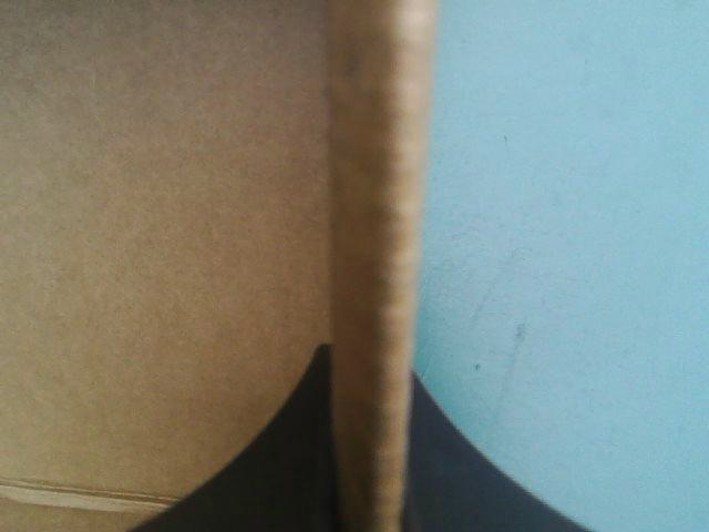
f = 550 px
Operator: Need depth of the point at pixel column 554, row 222 from the camera.
Robot: 15.5 inches.
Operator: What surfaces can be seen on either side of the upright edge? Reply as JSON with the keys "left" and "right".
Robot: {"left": "brown cardboard", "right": "light blue surface with a few dark marks"}
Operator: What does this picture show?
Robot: It shows a close-up of a blurry brown cardboard edge, with plain brown cardboard on the left, a light blue surface on the right and a dark shape at the bottom.
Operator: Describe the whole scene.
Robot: A blurry upright brown edge, which looks like cardboard, runs down the middle of the view. To its left is flat brown cardboard with a thin crease or seam near the bottom, and to its right is a light blue surface with a few dark marks. A dark, out-of-focus shape, probably part of the gripper, sticks up from the bottom behind the edge.
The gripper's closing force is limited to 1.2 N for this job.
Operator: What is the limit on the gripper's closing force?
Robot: 1.2 N
